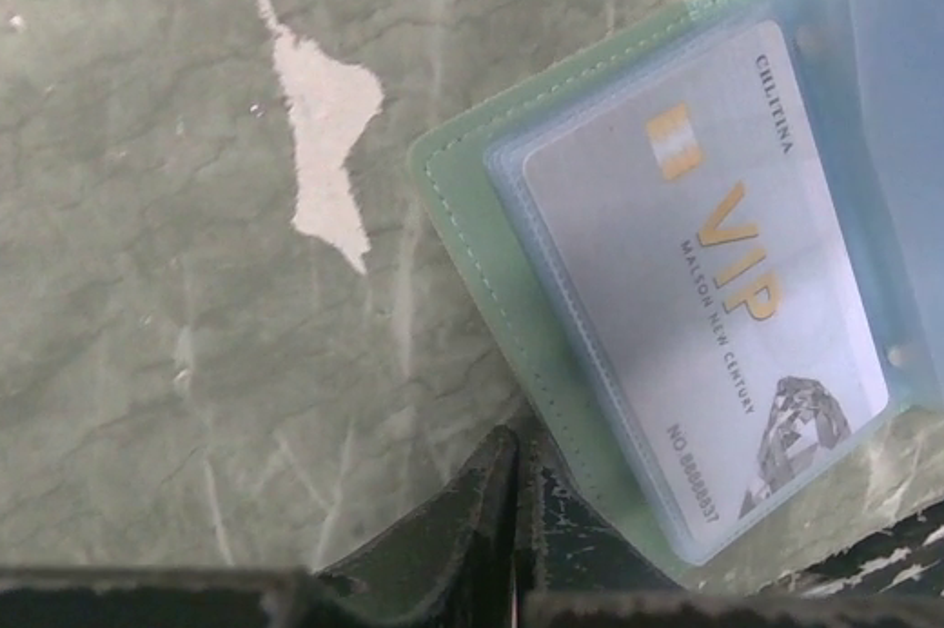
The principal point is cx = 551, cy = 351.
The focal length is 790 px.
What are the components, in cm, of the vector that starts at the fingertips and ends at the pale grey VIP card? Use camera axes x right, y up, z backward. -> (2.7, 4.5, 1.1)
